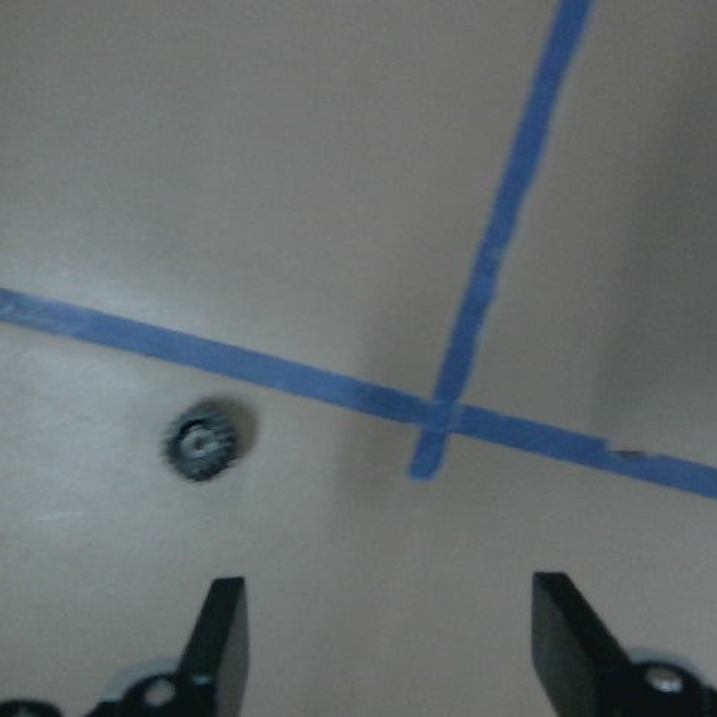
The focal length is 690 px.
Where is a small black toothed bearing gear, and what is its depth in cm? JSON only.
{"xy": [202, 436], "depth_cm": 22.1}
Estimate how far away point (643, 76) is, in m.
0.207
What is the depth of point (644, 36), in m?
0.205
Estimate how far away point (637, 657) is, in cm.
23.6
